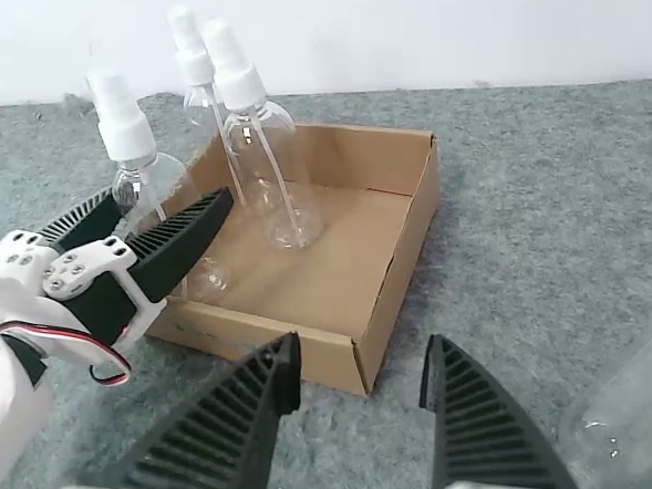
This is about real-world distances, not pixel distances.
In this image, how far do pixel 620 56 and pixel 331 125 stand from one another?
0.248 meters

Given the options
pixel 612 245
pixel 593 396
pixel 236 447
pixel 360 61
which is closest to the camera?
pixel 236 447

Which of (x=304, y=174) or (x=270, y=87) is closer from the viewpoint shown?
(x=304, y=174)

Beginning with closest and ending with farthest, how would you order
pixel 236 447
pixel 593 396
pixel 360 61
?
pixel 236 447, pixel 593 396, pixel 360 61

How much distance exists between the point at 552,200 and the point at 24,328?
314 millimetres

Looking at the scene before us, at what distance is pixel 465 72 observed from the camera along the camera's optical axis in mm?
438

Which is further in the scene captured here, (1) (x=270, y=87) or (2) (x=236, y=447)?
(1) (x=270, y=87)

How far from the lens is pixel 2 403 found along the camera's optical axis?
19.2cm

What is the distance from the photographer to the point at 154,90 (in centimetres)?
53.4

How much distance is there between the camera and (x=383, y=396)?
26.9cm

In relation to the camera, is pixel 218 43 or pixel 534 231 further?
pixel 534 231

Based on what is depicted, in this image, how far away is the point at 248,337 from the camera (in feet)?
0.865

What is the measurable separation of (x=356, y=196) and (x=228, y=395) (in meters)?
0.285

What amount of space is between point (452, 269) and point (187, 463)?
0.255 metres

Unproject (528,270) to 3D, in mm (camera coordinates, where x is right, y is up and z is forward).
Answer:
(125, -16, 304)

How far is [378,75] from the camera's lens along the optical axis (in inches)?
18.16

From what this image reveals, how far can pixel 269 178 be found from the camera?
31.2 cm

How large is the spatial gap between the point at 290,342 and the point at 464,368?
42 mm

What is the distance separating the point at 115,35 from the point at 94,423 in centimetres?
37.8

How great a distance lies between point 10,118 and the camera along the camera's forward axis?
57.0 centimetres

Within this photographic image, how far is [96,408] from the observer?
0.298 m

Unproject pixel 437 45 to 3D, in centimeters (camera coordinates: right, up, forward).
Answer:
(9.6, 17.0, 42.7)

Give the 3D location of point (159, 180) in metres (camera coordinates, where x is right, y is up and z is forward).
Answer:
(-0.091, 0.035, 0.277)
